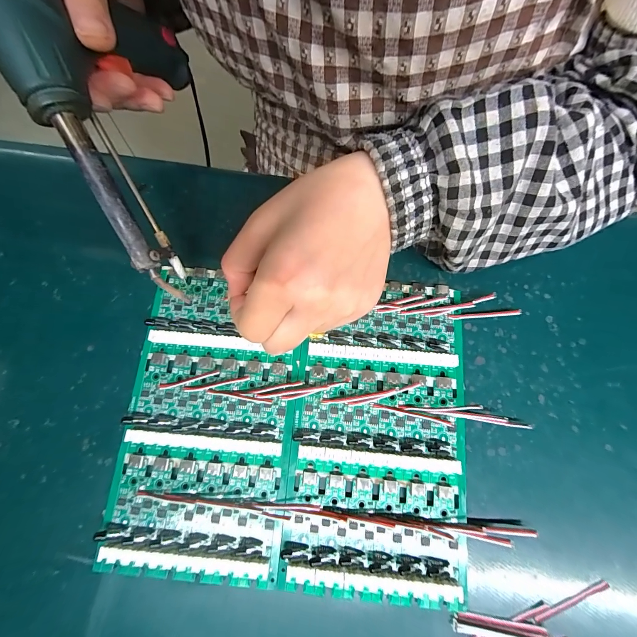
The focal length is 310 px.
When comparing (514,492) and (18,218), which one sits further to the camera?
(18,218)

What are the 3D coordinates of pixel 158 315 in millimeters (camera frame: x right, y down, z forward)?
(-112, -2, 220)

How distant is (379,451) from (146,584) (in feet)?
0.508

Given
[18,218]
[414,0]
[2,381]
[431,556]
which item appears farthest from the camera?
[18,218]

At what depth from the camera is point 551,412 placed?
0.654 ft

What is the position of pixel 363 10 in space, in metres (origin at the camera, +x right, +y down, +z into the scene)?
(0.021, -0.145, 0.148)

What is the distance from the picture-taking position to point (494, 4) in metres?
0.138

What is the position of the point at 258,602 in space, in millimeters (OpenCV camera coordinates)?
(-34, 159, 176)

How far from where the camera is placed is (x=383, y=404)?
0.659ft

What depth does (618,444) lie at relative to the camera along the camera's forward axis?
190 mm

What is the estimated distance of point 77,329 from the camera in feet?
0.727

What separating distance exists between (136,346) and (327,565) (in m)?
0.182

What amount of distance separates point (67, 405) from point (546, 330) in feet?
1.065

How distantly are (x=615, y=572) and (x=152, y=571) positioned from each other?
260 millimetres

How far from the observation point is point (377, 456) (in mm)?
190

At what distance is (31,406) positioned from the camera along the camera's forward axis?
207 mm

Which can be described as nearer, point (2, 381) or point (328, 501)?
point (328, 501)

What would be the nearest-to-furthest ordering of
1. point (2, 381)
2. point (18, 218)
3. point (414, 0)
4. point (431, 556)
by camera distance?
point (414, 0)
point (431, 556)
point (2, 381)
point (18, 218)

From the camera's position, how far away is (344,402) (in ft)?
0.661

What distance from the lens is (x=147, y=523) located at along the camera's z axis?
0.607 feet

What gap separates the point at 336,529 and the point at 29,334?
9.59 inches

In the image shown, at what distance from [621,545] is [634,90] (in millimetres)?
260

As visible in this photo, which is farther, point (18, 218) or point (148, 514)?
point (18, 218)
